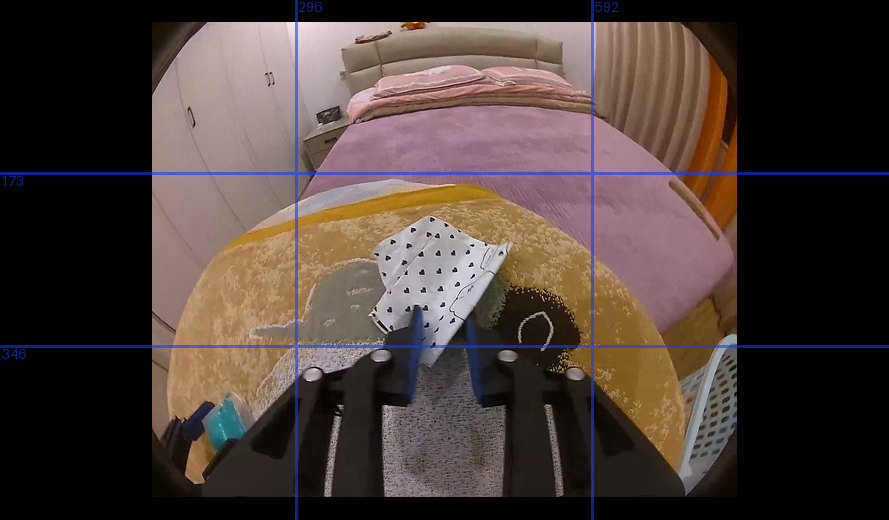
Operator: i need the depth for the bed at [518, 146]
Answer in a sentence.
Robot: The bed at [518, 146] sits about 26.4 inches away.
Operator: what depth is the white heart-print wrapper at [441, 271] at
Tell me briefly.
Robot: Looks like 5.2 inches.
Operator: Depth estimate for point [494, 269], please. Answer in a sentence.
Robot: The depth is 4.9 inches.
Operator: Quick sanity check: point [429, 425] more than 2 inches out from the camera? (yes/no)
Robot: yes
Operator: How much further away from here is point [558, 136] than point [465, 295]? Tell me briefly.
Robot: Looks like 24.7 inches.
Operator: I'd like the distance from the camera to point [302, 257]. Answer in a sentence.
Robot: That's 6.5 inches.
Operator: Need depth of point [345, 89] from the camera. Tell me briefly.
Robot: Looks like 57.1 inches.
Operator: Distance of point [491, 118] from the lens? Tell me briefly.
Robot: About 35.0 inches.
